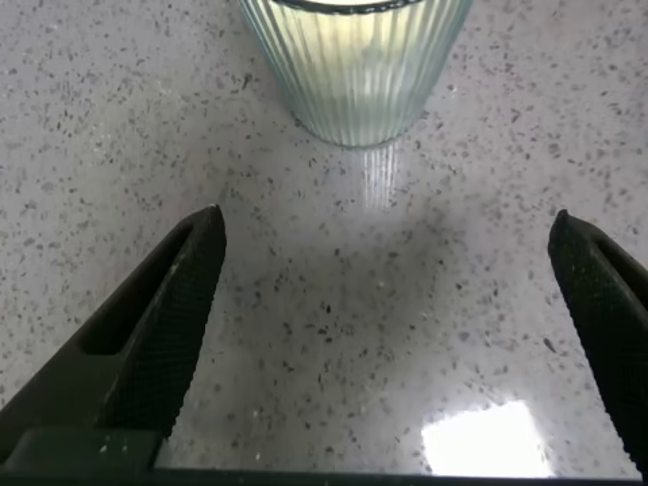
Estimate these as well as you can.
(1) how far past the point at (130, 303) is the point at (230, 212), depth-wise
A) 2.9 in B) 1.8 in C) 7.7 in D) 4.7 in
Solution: D
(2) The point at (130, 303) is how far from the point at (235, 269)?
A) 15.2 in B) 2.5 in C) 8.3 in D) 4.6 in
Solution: D
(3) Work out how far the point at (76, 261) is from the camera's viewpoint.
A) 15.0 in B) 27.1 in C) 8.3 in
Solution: C
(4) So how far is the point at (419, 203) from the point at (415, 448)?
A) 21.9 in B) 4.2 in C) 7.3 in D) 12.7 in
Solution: B
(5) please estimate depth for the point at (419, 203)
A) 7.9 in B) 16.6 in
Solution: A
